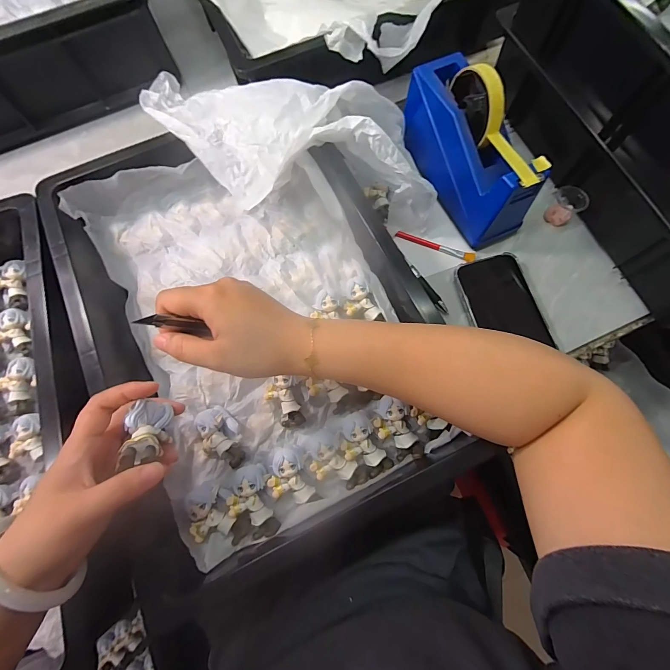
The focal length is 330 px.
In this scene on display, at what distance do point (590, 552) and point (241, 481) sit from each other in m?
0.25

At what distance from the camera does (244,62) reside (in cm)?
40.1

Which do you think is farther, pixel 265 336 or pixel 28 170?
pixel 28 170

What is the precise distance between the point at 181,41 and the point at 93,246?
17.69 inches

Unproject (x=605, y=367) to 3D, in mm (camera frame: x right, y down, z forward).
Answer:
(444, 53, 547)

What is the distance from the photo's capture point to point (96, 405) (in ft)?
0.75

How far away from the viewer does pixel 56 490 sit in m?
0.20

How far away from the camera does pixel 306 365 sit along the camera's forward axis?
0.753 feet

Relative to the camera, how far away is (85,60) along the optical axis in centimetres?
43.2

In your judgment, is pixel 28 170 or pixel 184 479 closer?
pixel 184 479

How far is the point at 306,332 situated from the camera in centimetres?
23.1

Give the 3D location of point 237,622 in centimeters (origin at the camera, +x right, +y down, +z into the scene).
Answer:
(-13.0, 38.1, 44.3)

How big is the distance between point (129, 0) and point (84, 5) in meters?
0.05

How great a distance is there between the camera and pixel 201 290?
0.22 m

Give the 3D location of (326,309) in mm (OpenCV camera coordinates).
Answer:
(-9, -27, 350)

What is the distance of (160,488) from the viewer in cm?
29.6

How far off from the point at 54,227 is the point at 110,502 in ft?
0.96

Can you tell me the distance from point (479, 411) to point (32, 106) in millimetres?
658

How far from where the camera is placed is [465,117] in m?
0.37

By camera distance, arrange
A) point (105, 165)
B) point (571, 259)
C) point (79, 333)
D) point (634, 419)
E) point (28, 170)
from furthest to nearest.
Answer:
point (28, 170) > point (571, 259) > point (105, 165) > point (79, 333) > point (634, 419)

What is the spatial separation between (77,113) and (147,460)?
53.7 centimetres

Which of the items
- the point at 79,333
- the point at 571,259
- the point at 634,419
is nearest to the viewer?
the point at 634,419

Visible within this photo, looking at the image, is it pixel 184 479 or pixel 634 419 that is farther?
pixel 184 479
